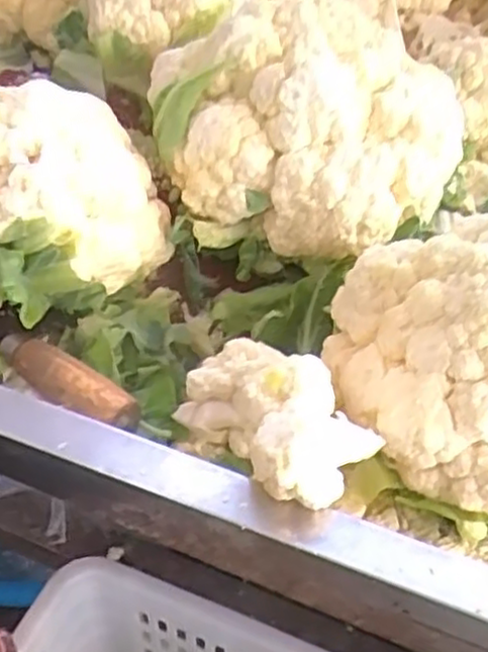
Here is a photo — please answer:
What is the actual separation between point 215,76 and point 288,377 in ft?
0.66

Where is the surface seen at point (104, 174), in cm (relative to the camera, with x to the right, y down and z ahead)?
(-8.7, -9.4, 48.2)

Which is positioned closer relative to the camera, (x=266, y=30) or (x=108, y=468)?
(x=108, y=468)

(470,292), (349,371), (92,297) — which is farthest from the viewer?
(92,297)

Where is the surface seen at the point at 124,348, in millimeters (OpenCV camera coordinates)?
(-78, 15, 499)

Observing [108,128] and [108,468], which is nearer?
[108,468]

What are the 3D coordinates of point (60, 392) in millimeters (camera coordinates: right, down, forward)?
(-110, 40, 453)

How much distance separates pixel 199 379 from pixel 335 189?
144mm

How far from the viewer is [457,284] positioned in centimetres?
39.1

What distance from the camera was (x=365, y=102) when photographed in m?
0.48

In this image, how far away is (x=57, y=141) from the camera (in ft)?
1.52

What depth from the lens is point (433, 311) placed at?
0.40m

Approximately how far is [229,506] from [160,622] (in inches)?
9.97

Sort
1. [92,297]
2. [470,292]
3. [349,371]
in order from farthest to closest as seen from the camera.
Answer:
[92,297]
[349,371]
[470,292]

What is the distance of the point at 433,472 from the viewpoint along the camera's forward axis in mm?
407

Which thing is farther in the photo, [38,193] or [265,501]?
[38,193]

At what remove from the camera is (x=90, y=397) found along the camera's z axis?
1.467ft

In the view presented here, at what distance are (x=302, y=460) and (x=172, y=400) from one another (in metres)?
0.14

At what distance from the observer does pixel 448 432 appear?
38.8 centimetres

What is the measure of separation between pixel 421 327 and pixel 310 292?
0.421ft

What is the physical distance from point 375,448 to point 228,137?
0.702 ft

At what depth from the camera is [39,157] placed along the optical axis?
45.3cm

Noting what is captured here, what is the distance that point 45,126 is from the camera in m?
0.46
